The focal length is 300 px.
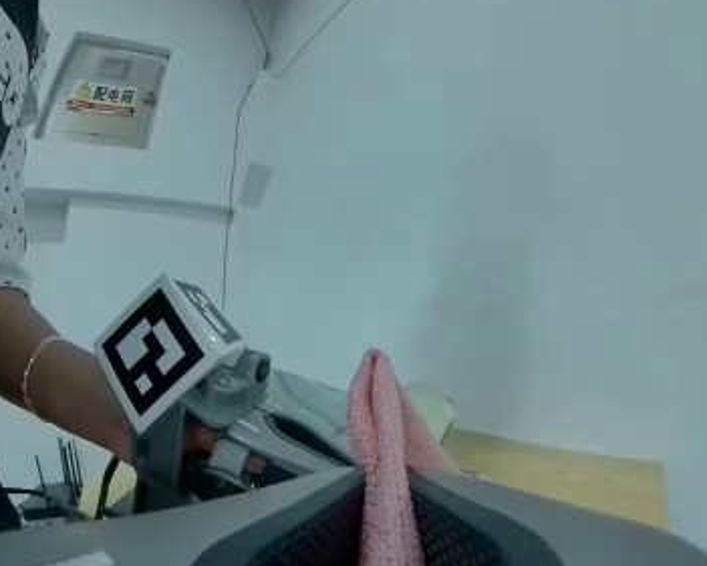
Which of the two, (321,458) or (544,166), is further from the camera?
(544,166)

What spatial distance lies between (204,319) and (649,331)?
1.655 ft

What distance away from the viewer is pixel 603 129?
360 millimetres

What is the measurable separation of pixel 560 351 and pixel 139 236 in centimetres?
136.4

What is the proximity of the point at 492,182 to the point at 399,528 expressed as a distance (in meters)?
0.568

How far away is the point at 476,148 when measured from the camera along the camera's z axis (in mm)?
545

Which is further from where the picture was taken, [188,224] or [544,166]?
[188,224]

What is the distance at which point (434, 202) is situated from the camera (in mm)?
620

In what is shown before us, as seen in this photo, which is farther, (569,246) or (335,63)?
(335,63)

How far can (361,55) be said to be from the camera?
0.843 meters

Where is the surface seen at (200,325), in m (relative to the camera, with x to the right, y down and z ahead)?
(-0.082, 0.021, 0.154)

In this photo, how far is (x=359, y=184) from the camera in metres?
0.811

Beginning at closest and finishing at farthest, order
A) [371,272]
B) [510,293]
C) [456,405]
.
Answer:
1. [510,293]
2. [456,405]
3. [371,272]

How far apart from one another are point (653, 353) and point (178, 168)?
152.2 cm

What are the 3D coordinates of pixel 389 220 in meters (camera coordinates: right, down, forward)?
(0.085, -0.150, 0.718)

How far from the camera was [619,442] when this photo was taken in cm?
30.6

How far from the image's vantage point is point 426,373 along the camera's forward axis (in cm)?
60.1

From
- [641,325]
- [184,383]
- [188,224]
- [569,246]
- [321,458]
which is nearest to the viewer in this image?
[184,383]

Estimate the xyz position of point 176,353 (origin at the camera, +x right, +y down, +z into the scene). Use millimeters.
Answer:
(-92, 35, 144)

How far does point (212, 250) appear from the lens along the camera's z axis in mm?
1241

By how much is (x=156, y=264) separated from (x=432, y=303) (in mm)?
1061

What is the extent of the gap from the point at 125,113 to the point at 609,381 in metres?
1.726

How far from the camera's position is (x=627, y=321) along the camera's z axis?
32.6 cm
